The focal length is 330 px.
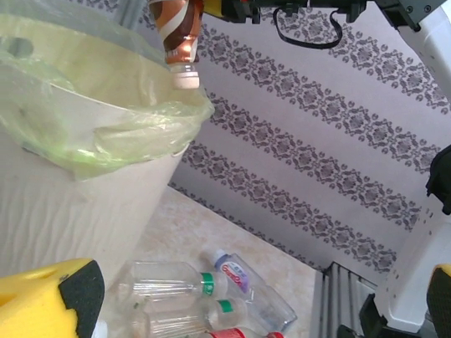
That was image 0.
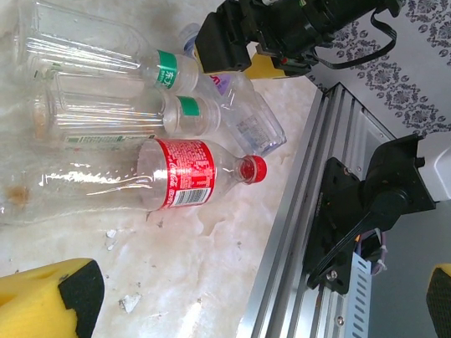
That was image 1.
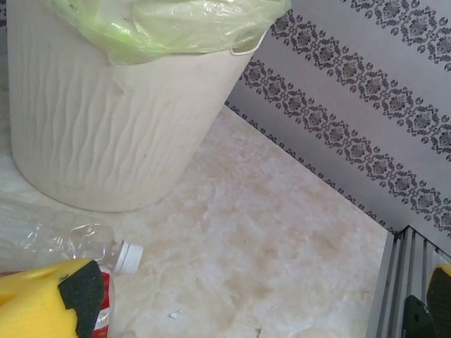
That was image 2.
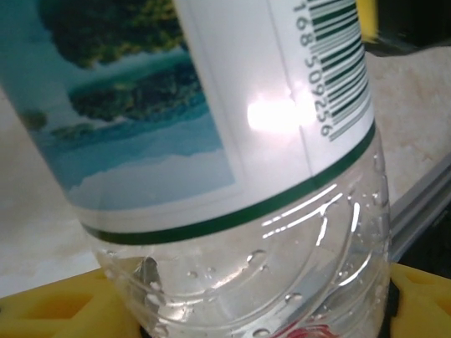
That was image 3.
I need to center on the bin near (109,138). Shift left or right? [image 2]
Left, judging by the image.
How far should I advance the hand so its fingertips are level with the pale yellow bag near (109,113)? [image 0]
It's 8.5 in.
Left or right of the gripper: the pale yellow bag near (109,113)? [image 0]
Left, I think.
